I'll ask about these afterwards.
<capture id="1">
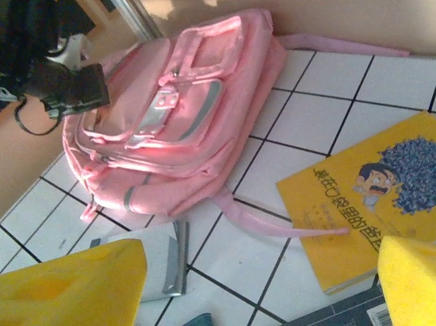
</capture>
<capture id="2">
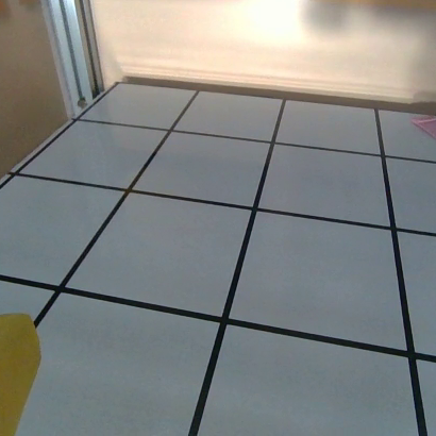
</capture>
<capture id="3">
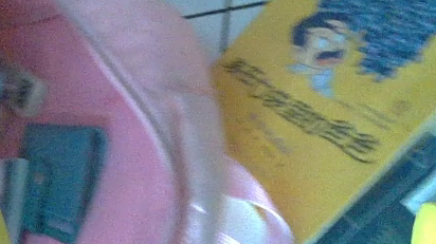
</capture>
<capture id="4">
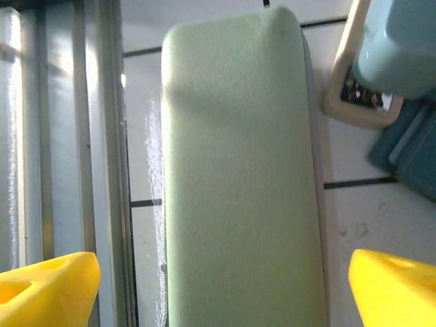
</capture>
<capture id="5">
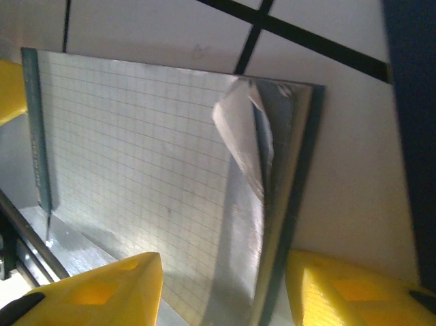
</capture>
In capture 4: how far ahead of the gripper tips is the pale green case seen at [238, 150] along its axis Approximately 1.5 in
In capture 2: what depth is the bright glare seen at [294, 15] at Approximately 17.5 in
